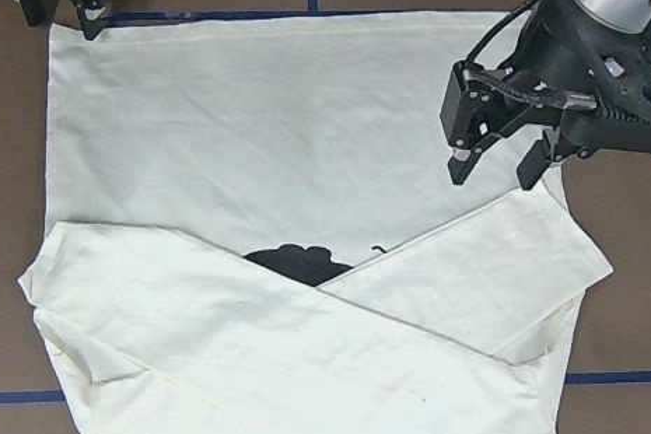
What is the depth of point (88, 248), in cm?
85.5
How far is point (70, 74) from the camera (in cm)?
94.8
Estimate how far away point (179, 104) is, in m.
0.946
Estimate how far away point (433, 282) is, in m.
0.877
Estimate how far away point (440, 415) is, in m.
0.824
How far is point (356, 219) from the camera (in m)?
0.901
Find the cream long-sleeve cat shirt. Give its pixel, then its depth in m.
(308, 417), 0.816 m
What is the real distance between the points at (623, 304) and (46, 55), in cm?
61.2
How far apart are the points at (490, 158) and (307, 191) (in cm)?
17.9
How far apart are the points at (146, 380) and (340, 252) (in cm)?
20.6
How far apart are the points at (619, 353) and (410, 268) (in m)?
0.200
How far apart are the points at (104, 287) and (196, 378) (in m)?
0.121
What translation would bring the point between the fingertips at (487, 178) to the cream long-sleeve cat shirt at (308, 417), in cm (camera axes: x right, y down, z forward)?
-14.3, 19.5, 7.9
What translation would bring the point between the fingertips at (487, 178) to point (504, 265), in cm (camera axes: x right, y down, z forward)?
3.1, 6.7, 14.9
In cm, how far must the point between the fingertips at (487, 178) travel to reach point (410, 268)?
16.6
